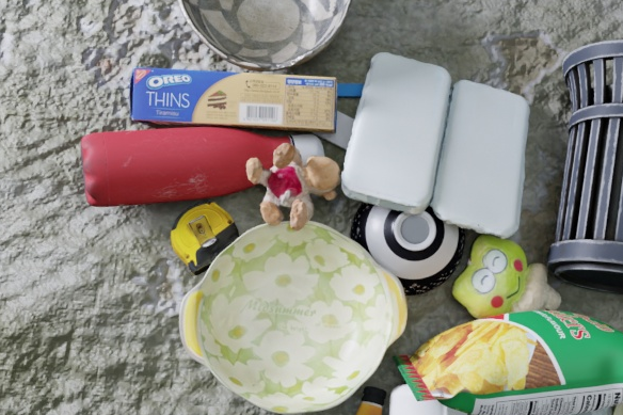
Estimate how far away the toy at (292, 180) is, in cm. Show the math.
Edges: (245, 171), (340, 171)
True size across the line of sight ~ 9.3 cm
Size in the image = 340 - 245 = 95 px
Focal length ~ 980 px
Depth = focal length * true size / size in the image = 980 * 9.3 / 95 = 95.9 cm
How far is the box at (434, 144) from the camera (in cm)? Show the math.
Edges: (352, 121), (525, 167)
True size across the line of sight ~ 18.6 cm
Size in the image = sqrt((525 - 352)**2 + (167 - 121)**2) = 179 px
Depth = focal length * true size / size in the image = 980 * 18.6 / 179 = 101.8 cm
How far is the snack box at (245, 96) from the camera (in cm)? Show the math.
Edges: (130, 93), (335, 104)
True size across the line of sight ~ 21.1 cm
Size in the image = sqrt((335 - 130)**2 + (104 - 93)**2) = 205 px
Depth = focal length * true size / size in the image = 980 * 21.1 / 205 = 100.9 cm
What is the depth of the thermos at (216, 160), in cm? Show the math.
Edges: (82, 170), (322, 153)
True size across the line of sight ~ 24.2 cm
Size in the image = sqrt((322 - 82)**2 + (170 - 153)**2) = 241 px
Depth = focal length * true size / size in the image = 980 * 24.2 / 241 = 98.4 cm
